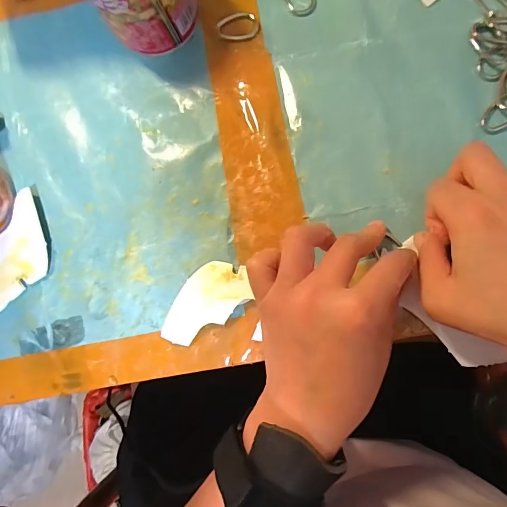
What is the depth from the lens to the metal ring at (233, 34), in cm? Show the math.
Edges: (215, 27), (261, 27)
Real size across the view ≈ 3.2 cm
Apparent size = 261 - 215 = 46 px
Focal length ≈ 380 px
Distance from the camera = focal length × real size / apparent size = 380 × 3.2 / 46 = 26.4 cm
